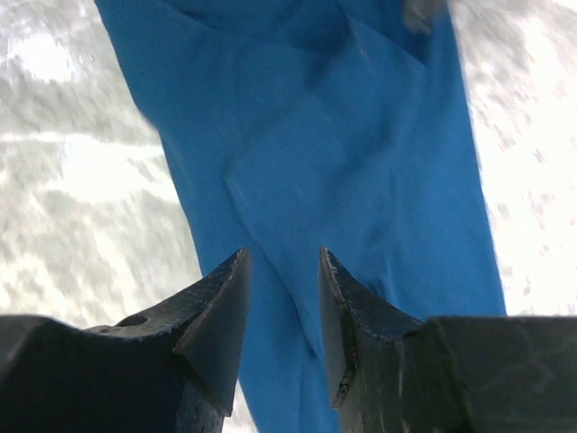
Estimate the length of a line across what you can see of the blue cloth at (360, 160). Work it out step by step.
True size ~ 21.2 cm
Edges: (190, 226), (468, 120)
Apparent size = sqrt((468 - 190)**2 + (226 - 120)**2) = 298 px
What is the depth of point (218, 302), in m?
0.093
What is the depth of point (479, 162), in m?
0.274
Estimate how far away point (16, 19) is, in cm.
20.1
